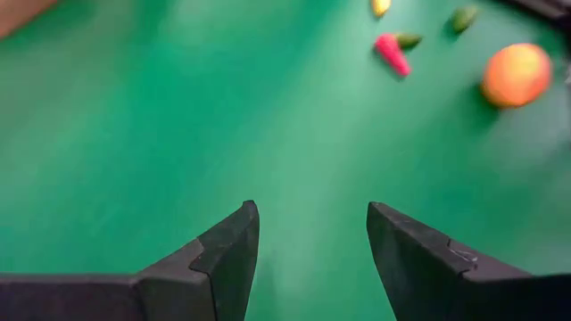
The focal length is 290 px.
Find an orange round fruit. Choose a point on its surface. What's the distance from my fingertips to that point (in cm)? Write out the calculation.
Where the fingertips would meet: pixel (314, 213), depth ≈ 11.0 cm
Orange round fruit: pixel (516, 80), depth ≈ 29.5 cm
Ahead = object depth - fingertip depth = 29.5 - 11.0 = 18.5 cm
Right of the fingertips ≈ 22.5 cm
Down from the fingertips ≈ -10.4 cm
Total distance = √(ahead² + right² + down²) = √(18.5² + 22.5² + (-10.4)²) = 30.9 cm
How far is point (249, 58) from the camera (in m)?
0.281
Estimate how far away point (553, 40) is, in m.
0.432
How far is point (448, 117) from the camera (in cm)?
30.8
